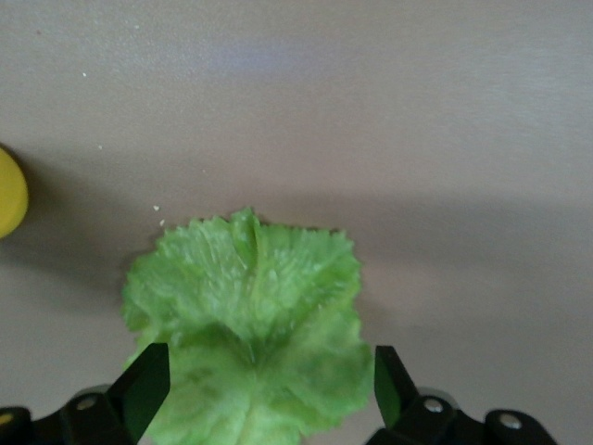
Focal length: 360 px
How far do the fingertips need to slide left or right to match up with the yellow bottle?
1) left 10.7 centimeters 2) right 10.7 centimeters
1) left 10.7 centimeters

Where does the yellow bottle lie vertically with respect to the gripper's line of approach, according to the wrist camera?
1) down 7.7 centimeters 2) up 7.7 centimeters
2) up 7.7 centimeters

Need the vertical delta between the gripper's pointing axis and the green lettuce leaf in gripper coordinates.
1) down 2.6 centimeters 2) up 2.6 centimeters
2) up 2.6 centimeters

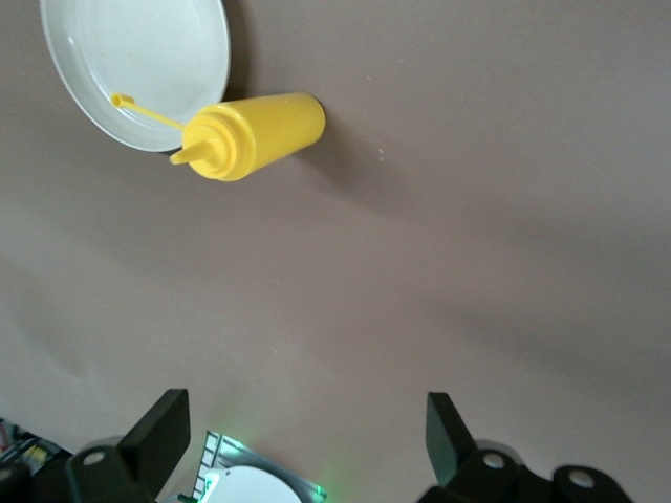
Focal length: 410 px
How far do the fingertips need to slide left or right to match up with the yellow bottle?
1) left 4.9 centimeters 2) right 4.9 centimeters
1) left 4.9 centimeters

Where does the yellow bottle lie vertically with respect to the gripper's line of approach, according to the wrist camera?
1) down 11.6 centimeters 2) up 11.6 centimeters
2) up 11.6 centimeters

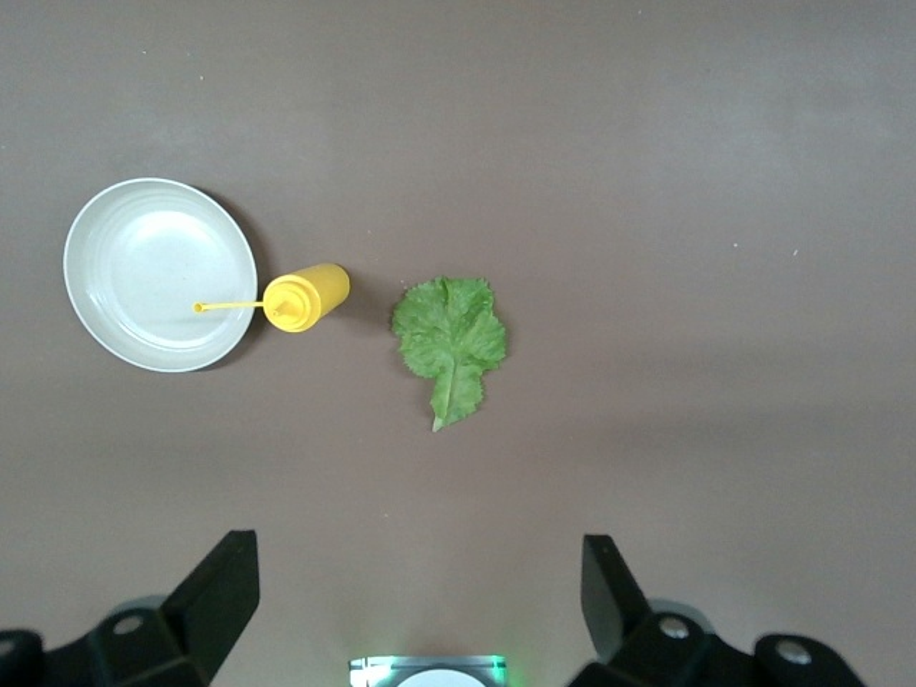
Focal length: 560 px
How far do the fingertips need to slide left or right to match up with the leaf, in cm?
Right 0.3 centimeters.

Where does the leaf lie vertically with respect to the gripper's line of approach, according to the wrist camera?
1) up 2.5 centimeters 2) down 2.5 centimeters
1) up 2.5 centimeters

